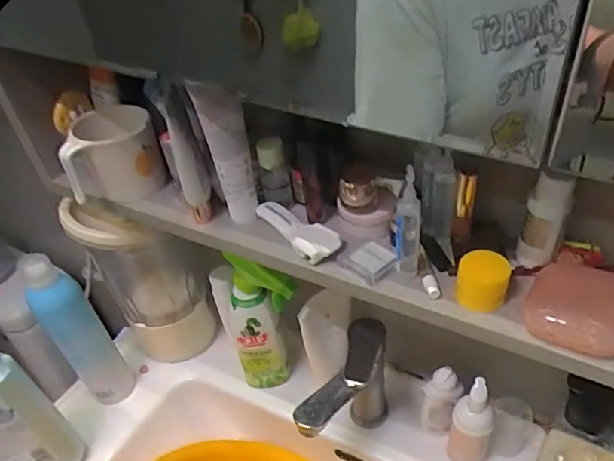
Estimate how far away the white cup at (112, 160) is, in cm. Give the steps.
Endpoints: (57, 154), (161, 154)
True size ≈ 10.5 cm
Apparent size = 161 - 57 = 104 px
Focal length ≈ 520 px
Distance = focal length · true size / apparent size = 520 · 10.5 / 104 = 52.5 cm
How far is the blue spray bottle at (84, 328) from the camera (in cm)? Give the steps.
Endpoints: (25, 254), (123, 400)
True size ≈ 21.9 cm
Apparent size = √((123 - 25)² + (400 - 254)²) = 176 px
Distance = focal length · true size / apparent size = 520 · 21.9 / 176 = 64.7 cm
